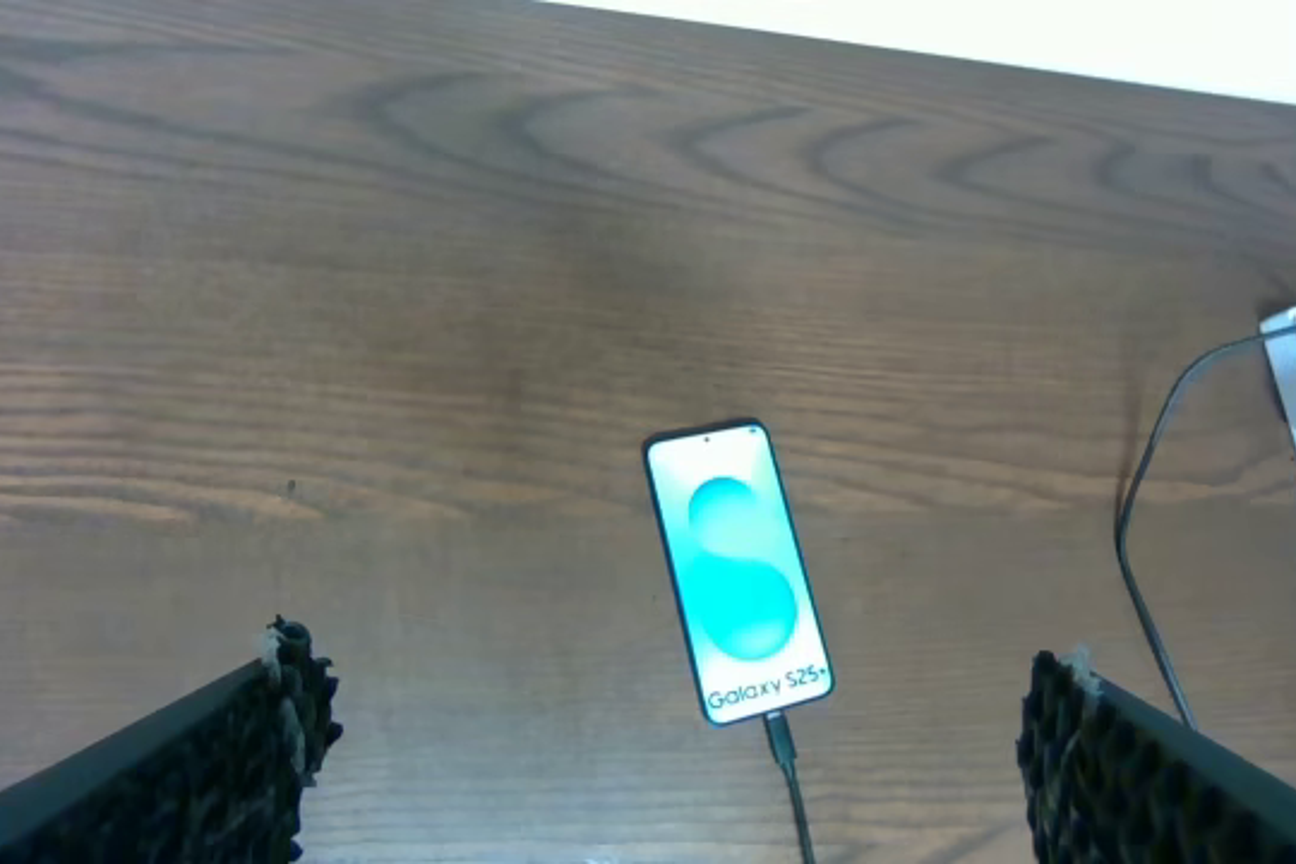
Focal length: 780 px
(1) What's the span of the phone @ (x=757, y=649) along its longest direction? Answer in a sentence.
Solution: The span of the phone @ (x=757, y=649) along its longest direction is 6.2 in.
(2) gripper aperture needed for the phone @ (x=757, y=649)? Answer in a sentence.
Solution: The estimated width of the phone @ (x=757, y=649) is 2.9 in.
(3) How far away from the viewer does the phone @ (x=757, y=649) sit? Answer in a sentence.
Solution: The distance between the camera and the phone @ (x=757, y=649) comes out to 16.4 in.
